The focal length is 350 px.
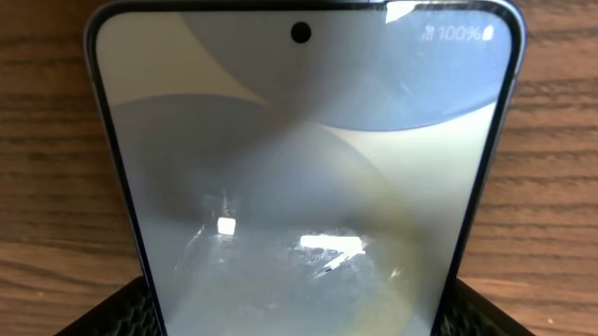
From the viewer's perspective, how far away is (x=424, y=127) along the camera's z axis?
64 millimetres

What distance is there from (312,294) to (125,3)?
70 mm

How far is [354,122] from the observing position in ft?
0.207

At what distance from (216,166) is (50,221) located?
51mm

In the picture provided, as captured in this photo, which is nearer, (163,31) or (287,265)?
(163,31)

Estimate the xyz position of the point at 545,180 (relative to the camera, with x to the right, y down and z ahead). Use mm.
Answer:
(58, 3, 83)

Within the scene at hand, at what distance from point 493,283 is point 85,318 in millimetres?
102

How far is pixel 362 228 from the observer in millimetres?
74

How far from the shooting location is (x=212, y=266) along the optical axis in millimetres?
78

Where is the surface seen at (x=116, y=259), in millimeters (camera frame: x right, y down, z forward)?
(-49, 25, 91)

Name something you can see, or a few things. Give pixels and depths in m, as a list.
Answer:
- phone (297, 175): 0.068 m

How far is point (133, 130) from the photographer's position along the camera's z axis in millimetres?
64

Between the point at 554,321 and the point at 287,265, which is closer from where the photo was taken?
the point at 287,265

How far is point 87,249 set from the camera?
0.291 ft

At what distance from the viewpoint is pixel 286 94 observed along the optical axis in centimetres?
6.1

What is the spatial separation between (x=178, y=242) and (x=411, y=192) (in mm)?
51

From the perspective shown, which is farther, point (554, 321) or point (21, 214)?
point (554, 321)

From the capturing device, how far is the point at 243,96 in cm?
6.1
